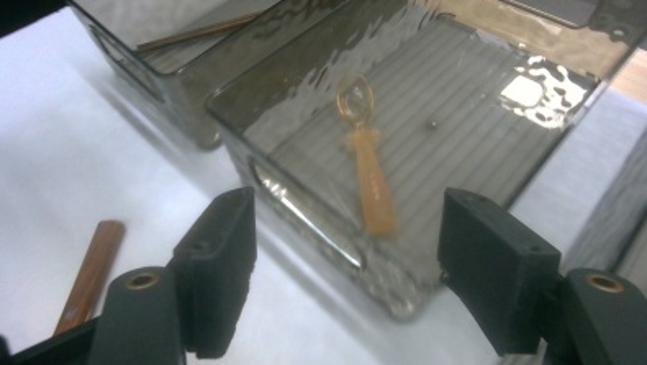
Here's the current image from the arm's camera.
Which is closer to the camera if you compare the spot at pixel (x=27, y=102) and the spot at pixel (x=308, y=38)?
spot at pixel (x=308, y=38)
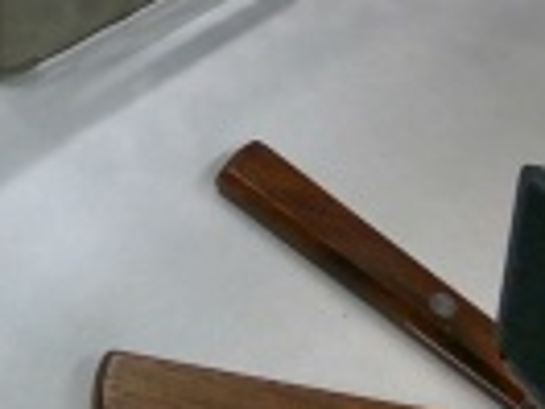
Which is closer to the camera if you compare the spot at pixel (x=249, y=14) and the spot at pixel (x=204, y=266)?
spot at pixel (x=204, y=266)
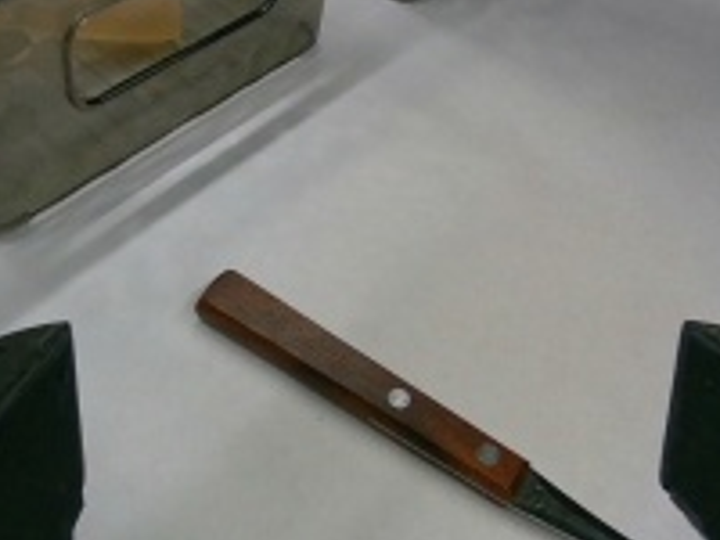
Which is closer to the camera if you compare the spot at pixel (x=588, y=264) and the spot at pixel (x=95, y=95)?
spot at pixel (x=95, y=95)
